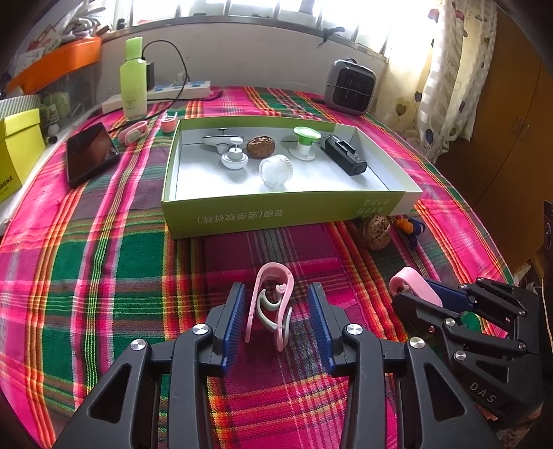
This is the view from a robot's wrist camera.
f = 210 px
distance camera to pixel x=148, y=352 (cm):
6.1
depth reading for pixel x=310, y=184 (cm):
20.6
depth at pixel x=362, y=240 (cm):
17.3
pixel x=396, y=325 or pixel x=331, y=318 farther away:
pixel x=396, y=325
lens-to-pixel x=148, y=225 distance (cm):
14.4
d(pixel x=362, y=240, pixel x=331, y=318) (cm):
10.6
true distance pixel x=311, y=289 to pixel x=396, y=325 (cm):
8.0
